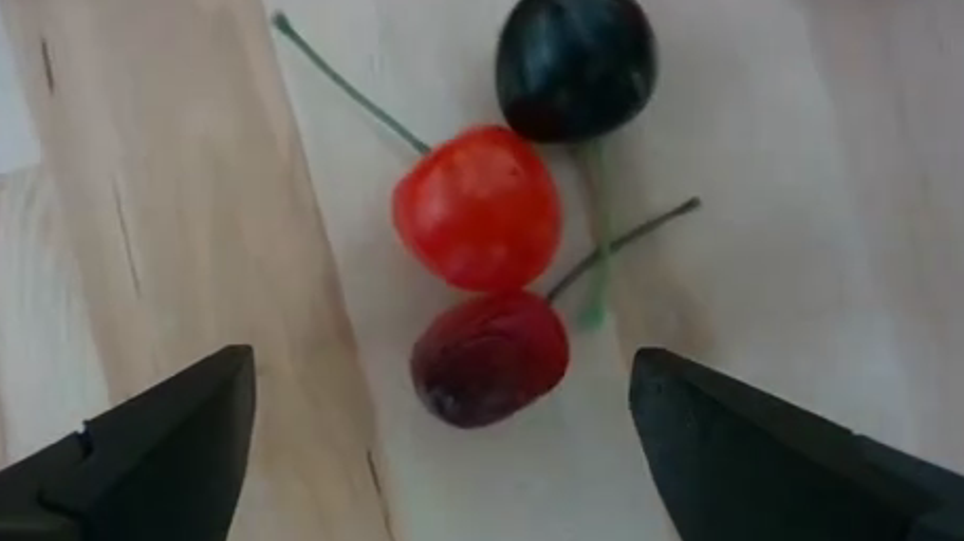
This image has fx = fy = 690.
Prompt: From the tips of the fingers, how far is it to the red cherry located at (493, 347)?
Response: Around 1.1 centimetres to the red cherry located at (493, 347).

